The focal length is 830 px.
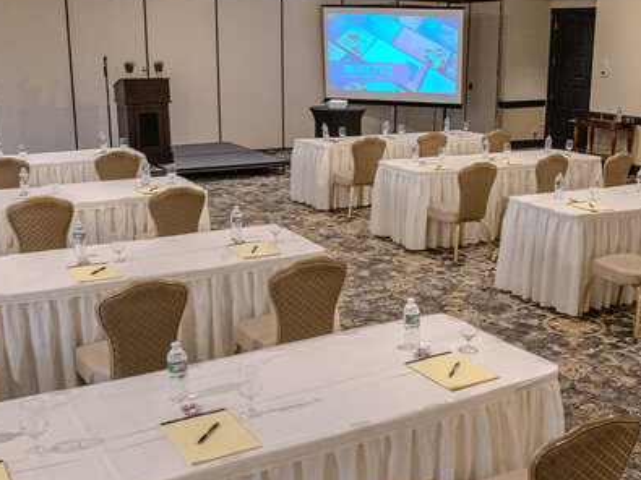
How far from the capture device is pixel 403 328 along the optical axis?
12.5 feet

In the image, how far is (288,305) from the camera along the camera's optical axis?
4.54 m

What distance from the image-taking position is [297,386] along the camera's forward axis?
3257 millimetres

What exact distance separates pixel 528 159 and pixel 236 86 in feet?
23.4

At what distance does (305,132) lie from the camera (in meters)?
16.0

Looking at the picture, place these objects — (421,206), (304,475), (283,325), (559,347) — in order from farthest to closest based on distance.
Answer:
(421,206) → (559,347) → (283,325) → (304,475)

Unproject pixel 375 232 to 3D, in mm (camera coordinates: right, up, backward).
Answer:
(615, 78, -9152)

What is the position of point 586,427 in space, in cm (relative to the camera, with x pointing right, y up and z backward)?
(83, -58, -250)

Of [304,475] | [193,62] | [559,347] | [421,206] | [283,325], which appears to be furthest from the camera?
[193,62]

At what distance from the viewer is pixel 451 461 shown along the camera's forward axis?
123 inches

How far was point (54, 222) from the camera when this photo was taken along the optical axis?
6.28m

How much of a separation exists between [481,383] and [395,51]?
40.5 ft

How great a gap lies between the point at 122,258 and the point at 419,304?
2557 millimetres

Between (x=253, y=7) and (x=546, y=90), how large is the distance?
5.86 meters

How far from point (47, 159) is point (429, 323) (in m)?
6.40

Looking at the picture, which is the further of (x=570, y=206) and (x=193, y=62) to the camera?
(x=193, y=62)

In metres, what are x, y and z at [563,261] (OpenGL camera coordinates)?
(1.94, -0.17, -6.48)

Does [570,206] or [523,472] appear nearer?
[523,472]

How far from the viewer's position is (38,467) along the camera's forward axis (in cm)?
269

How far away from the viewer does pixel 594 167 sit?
944cm

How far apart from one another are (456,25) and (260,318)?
10532mm

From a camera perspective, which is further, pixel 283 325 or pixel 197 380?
pixel 283 325

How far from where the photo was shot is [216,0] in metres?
14.7
